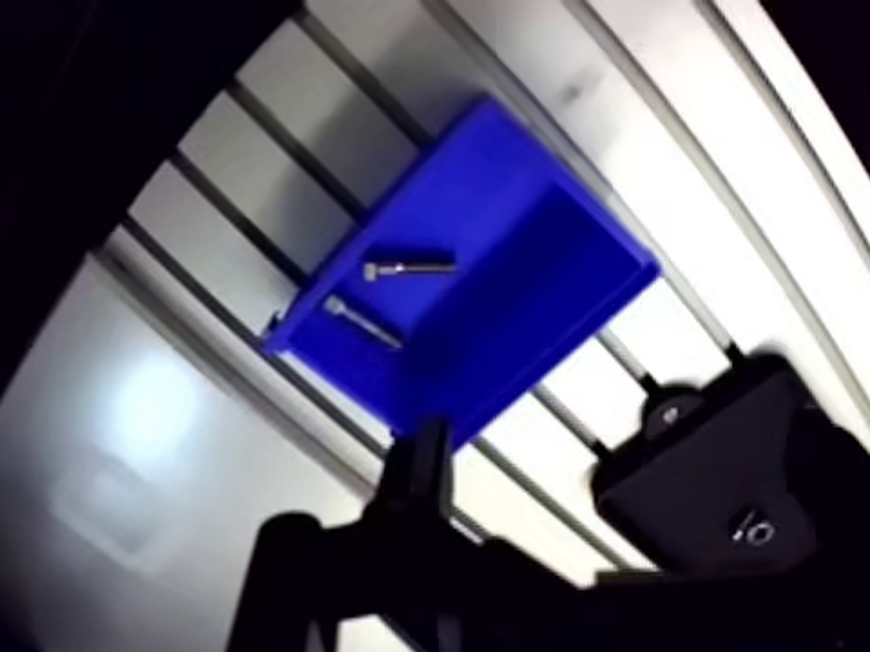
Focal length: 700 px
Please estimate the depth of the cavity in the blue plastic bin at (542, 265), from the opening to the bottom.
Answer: about 7.2 cm
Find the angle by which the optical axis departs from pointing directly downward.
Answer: about 25°
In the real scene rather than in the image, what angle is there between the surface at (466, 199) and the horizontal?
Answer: about 3°
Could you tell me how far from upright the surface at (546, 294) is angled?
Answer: about 10°
